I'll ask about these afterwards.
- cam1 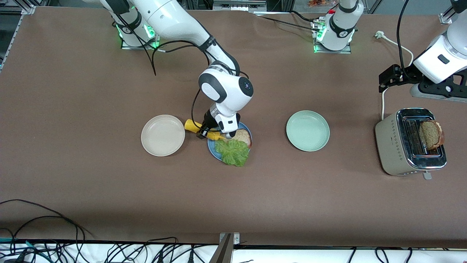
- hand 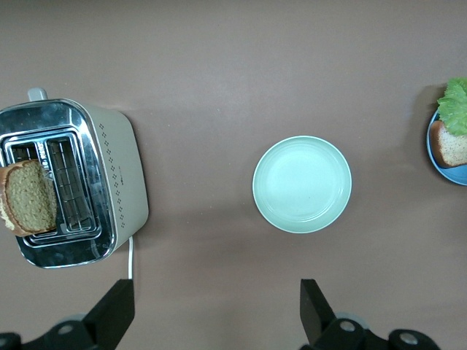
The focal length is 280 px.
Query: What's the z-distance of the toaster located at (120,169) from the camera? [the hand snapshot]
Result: It's 46.6 cm away.
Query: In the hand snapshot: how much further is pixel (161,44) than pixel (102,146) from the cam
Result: That's about 13.5 cm.
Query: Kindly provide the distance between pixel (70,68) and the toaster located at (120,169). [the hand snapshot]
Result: Close to 26.8 cm.
